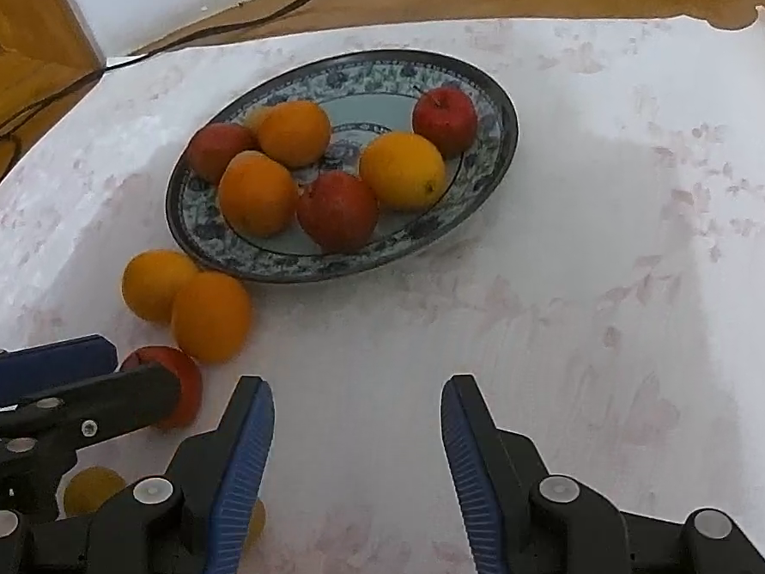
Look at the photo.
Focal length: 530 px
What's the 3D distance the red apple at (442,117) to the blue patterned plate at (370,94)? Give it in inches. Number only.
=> 3.3
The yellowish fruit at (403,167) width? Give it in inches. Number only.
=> 1.4
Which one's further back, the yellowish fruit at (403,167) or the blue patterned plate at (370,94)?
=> blue patterned plate
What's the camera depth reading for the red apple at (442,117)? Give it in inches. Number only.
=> 8.8
